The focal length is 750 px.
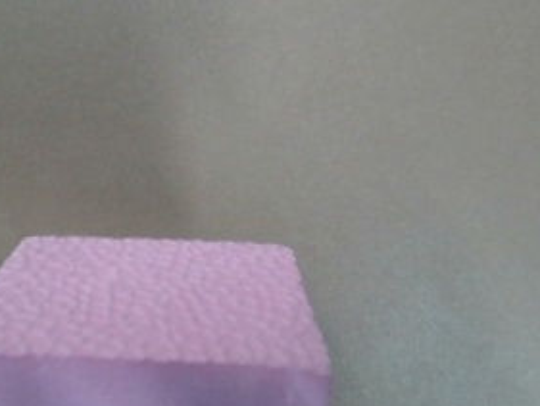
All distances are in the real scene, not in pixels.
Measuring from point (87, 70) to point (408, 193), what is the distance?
0.388 feet

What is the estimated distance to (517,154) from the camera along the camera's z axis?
0.262 meters

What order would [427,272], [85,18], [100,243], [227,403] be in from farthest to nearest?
[427,272] → [85,18] → [100,243] → [227,403]

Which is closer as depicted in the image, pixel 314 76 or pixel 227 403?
pixel 227 403

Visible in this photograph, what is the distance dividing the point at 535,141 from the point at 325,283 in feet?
0.283

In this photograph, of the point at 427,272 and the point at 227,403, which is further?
the point at 427,272

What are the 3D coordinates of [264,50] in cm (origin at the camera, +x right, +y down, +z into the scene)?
(-0.2, -5.1, 25.0)

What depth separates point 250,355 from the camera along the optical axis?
0.372 feet

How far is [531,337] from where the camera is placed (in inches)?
10.89

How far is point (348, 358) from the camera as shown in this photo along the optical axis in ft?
0.903

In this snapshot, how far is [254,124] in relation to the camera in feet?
0.837

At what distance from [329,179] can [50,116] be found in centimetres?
9.9

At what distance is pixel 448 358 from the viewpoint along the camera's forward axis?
0.909 feet

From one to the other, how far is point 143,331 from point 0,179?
6.26 inches

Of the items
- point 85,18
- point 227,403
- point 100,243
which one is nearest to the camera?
point 227,403

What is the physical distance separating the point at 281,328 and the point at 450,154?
0.503 ft

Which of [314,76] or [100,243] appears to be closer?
[100,243]

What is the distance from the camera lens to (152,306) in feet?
0.415

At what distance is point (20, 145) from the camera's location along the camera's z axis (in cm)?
25.3

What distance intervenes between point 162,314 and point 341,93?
0.148 m

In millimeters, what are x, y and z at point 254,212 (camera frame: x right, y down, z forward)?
(-6, 3, 262)

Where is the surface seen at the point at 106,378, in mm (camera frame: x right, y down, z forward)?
(-24, 26, 109)

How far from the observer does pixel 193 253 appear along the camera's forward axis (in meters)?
0.153
